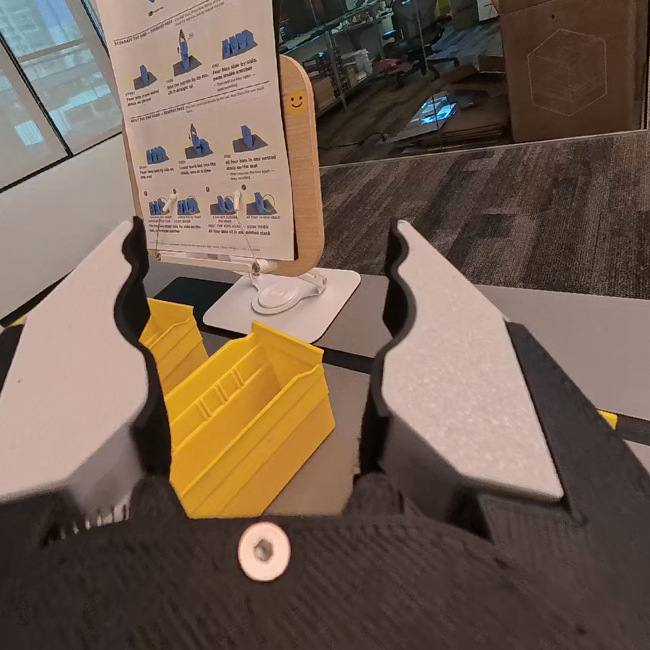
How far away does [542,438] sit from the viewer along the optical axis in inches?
2.97

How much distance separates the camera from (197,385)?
1.433 ft

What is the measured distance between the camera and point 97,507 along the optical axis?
0.068 m

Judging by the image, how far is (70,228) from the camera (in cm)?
288.3

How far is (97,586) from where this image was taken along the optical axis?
51 mm

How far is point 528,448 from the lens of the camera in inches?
2.91

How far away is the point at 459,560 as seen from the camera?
0.057m

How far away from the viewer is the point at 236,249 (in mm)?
508

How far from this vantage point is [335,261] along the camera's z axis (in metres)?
2.122
